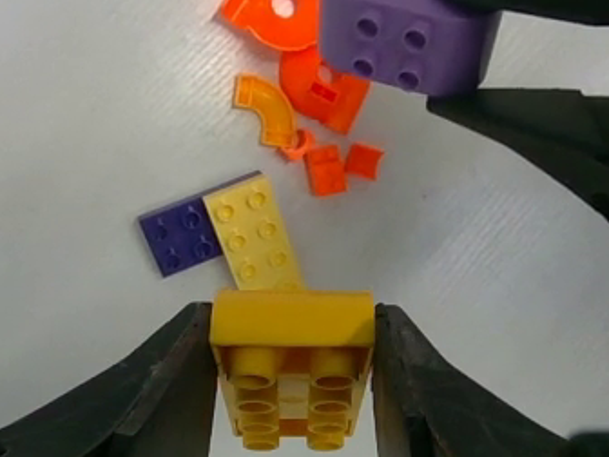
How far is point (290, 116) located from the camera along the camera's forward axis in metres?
0.351

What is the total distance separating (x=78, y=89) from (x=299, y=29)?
108 millimetres

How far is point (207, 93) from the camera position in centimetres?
34.6

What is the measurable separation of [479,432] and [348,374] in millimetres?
58

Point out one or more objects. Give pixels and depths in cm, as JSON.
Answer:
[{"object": "yellow brick", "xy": [292, 361], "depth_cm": 13.9}]

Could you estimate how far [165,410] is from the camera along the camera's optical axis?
10.0 centimetres

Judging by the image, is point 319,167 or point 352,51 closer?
point 352,51

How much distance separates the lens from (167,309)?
35.5 centimetres

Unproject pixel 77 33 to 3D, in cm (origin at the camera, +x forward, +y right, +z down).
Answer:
(33.1, -10.5, -9.0)

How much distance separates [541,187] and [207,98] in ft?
0.614

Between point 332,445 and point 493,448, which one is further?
point 332,445

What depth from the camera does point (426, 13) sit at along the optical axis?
224 millimetres

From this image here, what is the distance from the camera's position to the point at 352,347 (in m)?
0.134

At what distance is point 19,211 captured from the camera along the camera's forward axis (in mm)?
335

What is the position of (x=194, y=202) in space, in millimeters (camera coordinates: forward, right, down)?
(340, -52, -12)

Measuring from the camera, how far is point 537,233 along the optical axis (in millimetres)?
392

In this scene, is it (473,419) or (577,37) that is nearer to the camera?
(473,419)

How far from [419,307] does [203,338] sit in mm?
265
